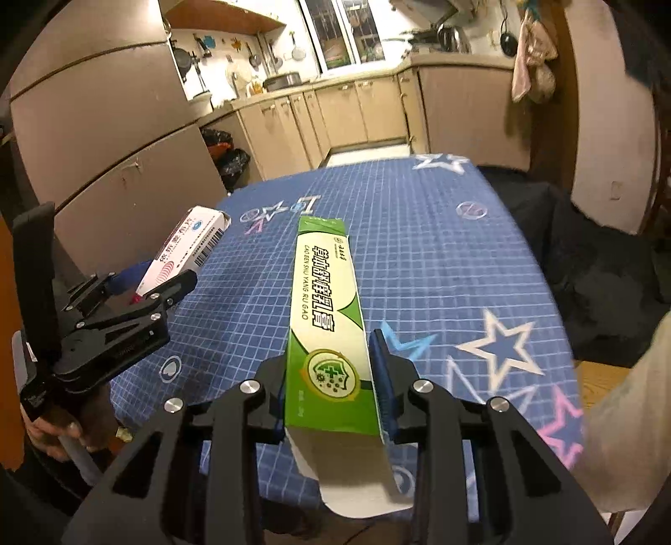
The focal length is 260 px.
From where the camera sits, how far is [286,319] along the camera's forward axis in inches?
9.79

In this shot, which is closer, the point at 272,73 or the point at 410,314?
the point at 410,314

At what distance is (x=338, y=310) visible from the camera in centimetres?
11.9

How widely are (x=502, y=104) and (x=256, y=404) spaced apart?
1.225m

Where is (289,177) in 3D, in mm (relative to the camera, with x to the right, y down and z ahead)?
(-118, -241, 585)

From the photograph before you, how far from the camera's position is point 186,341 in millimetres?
259

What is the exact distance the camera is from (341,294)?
128 mm

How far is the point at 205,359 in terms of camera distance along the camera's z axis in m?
0.234

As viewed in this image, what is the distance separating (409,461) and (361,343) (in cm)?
10.0

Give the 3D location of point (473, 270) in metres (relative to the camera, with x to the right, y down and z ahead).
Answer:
(0.136, -0.006, 0.232)

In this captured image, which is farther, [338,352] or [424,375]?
[424,375]

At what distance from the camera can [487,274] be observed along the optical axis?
0.732 ft

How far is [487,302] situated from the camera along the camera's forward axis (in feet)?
0.658

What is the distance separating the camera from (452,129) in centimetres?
87.3

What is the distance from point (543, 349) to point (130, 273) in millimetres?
364

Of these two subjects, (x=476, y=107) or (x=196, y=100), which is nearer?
(x=476, y=107)

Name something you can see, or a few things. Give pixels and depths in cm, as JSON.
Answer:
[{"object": "long green carton", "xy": [325, 310], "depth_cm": 11.7}]

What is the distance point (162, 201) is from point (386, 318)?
66.9 cm
